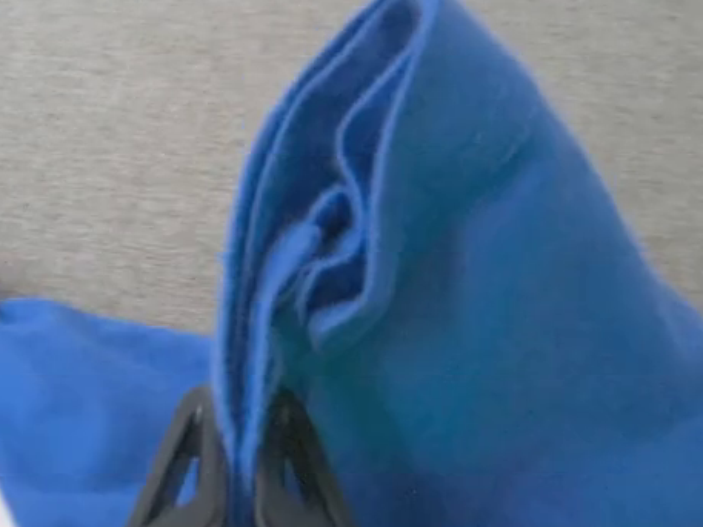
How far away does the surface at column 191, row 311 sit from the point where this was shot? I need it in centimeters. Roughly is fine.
Close to 21 centimeters.
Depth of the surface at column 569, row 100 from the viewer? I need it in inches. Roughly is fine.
Depth: 10 inches.
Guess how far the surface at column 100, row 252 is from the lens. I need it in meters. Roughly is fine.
It's about 0.22 meters away.
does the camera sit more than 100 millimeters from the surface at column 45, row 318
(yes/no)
yes
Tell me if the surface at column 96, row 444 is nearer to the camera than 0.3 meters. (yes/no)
yes
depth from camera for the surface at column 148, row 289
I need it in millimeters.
It's about 213 millimeters away.
